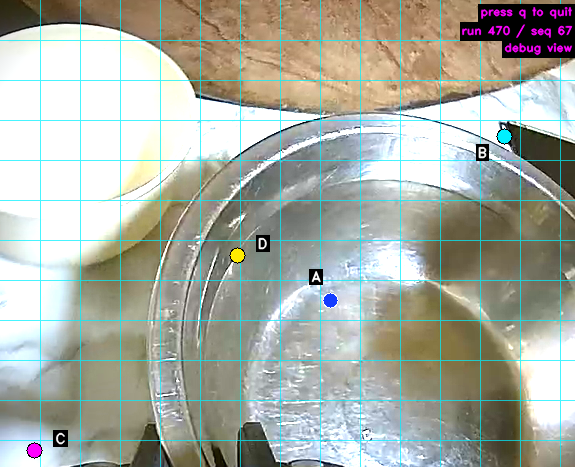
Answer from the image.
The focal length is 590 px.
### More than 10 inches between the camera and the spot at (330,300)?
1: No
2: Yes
1: No

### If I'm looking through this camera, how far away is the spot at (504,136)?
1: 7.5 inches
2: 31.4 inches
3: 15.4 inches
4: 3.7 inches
3: 15.4 inches

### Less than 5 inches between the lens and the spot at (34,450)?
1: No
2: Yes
1: No

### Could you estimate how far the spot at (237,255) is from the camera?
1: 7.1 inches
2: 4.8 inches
1: 7.1 inches

